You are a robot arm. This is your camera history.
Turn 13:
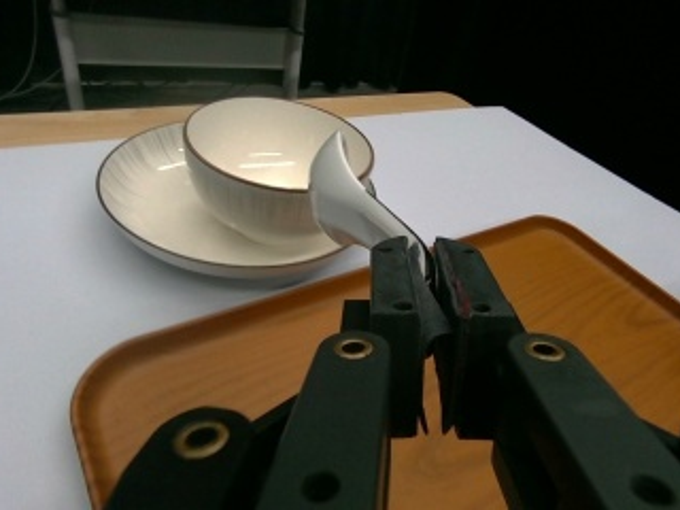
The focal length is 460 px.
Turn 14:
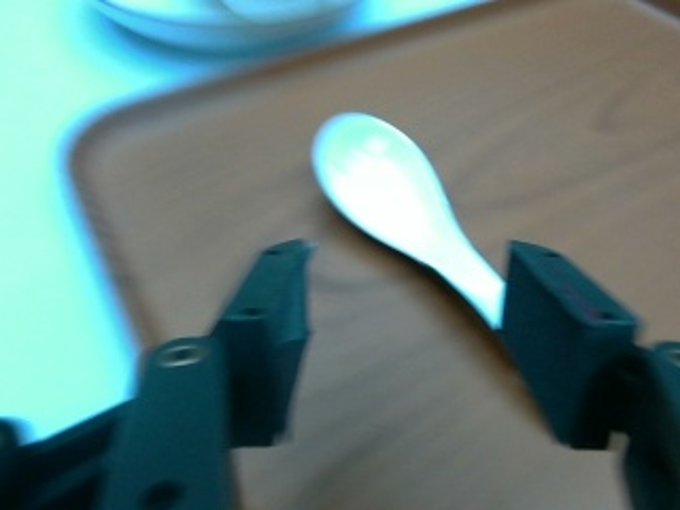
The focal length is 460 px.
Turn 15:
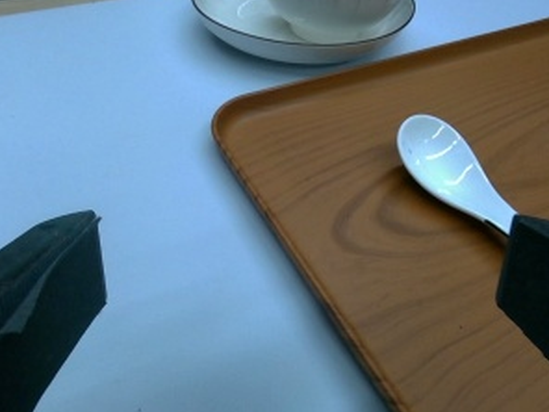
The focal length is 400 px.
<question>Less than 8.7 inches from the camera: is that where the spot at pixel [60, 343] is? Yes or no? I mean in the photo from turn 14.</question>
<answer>yes</answer>
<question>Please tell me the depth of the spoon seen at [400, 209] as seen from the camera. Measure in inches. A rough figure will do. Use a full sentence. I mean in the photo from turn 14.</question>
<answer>The camera depth at the spoon seen at [400, 209] is 7 inches.</answer>
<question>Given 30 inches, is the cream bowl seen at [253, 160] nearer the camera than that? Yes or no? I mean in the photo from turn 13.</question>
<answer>yes</answer>
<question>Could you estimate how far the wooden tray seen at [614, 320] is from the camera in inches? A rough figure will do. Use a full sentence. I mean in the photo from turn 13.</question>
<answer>The distance between the camera and the wooden tray seen at [614, 320] comes out to 13 inches.</answer>
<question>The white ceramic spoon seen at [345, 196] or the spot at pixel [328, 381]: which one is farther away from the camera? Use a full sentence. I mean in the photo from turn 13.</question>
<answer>Measured from the camera, the farther of the white ceramic spoon seen at [345, 196] and the spot at pixel [328, 381] is the white ceramic spoon seen at [345, 196].</answer>
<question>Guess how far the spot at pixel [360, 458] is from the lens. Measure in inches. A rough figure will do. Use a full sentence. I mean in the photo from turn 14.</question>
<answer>The spot at pixel [360, 458] is at a depth of 5 inches.</answer>
